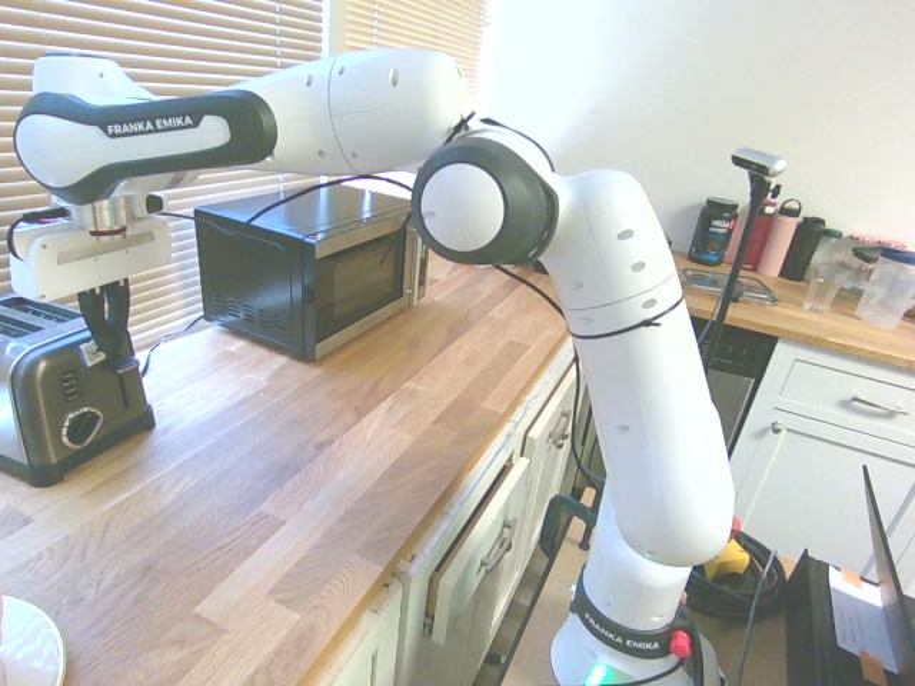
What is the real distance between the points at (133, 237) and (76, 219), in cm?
8.7
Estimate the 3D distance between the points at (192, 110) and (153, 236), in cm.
32.8
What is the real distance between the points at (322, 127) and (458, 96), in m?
0.122
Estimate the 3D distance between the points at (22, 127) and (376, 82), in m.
0.321
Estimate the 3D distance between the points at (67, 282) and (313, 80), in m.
0.391
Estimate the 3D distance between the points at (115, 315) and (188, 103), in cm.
38.1
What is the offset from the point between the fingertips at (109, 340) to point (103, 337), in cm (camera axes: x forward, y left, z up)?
-2.5, -0.8, 0.4
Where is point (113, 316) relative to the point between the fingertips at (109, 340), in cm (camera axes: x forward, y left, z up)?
-0.7, -1.0, 3.2
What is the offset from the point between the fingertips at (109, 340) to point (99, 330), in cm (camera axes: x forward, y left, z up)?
-3.1, -0.7, 1.3
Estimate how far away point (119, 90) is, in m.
0.583
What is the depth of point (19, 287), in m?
0.610
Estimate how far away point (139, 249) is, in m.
0.726
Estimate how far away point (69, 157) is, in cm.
49.7
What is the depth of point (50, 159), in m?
0.498
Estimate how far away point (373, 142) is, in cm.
49.4
